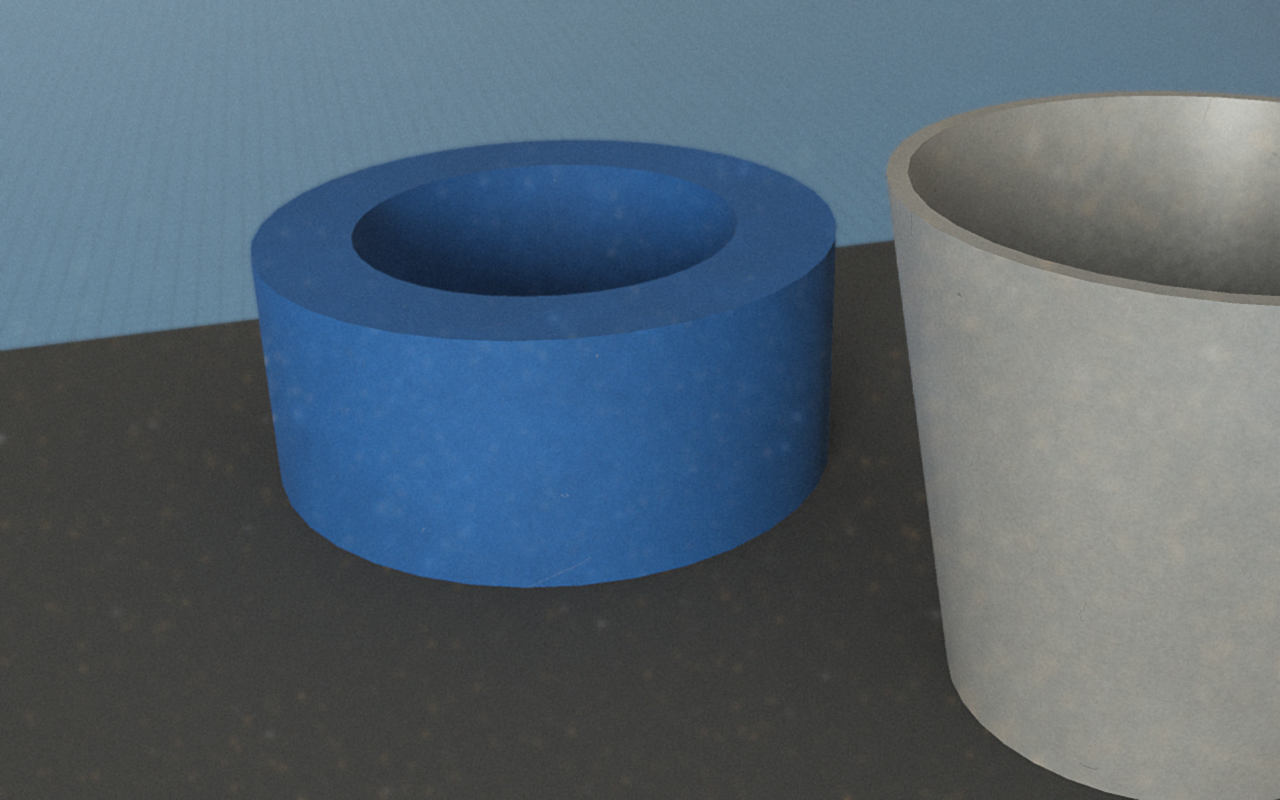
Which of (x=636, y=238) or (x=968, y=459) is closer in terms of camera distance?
(x=968, y=459)

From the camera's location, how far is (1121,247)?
0.258 m

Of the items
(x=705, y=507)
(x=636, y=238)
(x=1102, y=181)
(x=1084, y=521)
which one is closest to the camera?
(x=1084, y=521)

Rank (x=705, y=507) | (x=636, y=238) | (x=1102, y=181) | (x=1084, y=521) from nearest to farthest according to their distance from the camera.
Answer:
(x=1084, y=521) < (x=1102, y=181) < (x=705, y=507) < (x=636, y=238)

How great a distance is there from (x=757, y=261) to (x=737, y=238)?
0.013 m

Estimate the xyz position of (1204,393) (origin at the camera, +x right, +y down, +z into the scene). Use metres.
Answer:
(0.066, -0.001, 0.182)

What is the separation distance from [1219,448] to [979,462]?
0.112ft

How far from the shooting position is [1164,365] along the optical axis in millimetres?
181

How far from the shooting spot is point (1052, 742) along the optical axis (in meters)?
0.225

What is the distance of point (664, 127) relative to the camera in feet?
9.278

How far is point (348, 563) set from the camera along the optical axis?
285mm

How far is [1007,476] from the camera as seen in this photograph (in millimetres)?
206

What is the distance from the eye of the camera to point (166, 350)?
1.225 ft

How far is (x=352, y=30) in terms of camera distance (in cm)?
360.2

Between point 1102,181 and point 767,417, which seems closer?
point 1102,181

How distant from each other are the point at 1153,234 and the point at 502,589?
127 mm

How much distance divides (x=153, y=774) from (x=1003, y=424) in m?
0.135

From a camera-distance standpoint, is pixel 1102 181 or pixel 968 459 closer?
pixel 968 459

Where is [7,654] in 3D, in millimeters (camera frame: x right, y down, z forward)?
(-107, 43, 261)

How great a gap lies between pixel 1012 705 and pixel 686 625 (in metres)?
0.060

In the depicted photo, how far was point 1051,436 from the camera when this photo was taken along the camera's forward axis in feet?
0.644

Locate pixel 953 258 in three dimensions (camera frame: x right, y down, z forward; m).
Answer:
(0.040, -0.018, 0.197)
